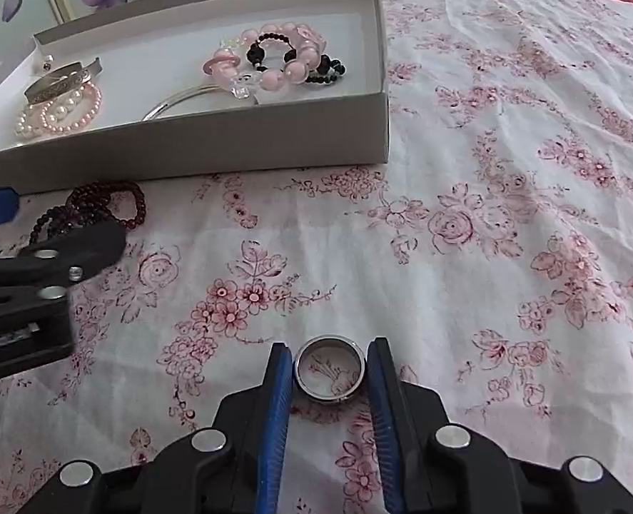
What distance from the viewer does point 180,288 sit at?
15.7cm

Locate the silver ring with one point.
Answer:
(331,368)

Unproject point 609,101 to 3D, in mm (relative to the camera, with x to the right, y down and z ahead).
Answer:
(164, -87, 196)

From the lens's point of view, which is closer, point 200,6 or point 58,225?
point 58,225

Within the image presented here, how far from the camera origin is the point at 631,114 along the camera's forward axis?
18.8cm

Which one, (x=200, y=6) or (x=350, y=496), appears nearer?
(x=350, y=496)

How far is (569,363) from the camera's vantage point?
0.117 m

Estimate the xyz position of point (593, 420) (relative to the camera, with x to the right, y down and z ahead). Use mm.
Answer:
(81, 49, 105)

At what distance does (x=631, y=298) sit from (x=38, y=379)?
220 mm

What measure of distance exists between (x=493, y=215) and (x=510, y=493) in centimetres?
11.9

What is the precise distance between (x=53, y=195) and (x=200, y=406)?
0.505ft

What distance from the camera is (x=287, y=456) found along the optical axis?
115 mm

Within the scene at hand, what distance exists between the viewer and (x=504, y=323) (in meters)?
0.131

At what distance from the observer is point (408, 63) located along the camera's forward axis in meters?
0.236

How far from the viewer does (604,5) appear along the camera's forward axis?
0.293 m

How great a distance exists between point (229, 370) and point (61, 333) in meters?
0.054

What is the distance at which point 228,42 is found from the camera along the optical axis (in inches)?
10.21

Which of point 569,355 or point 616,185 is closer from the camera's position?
point 569,355

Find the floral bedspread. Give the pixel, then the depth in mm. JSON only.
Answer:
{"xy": [581, 224], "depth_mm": 149}
